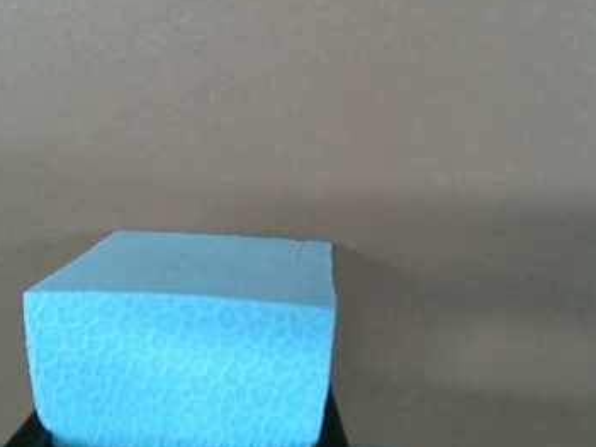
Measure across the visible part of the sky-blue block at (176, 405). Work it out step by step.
True size ≈ 5.3 cm
Edge pixels: (36, 405), (323, 405)
Apparent size = 323 - 36 = 287 px
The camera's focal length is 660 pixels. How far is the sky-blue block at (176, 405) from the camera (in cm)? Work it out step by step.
Depth = focal length * true size / apparent size = 660 * 5.3 / 287 = 12.2 cm
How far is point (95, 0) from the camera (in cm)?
18.1
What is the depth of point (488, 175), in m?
0.176
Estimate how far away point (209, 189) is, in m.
0.184
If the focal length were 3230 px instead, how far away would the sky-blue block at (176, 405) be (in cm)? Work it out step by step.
Depth = focal length * true size / apparent size = 3230 * 5.3 / 287 = 59.6 cm
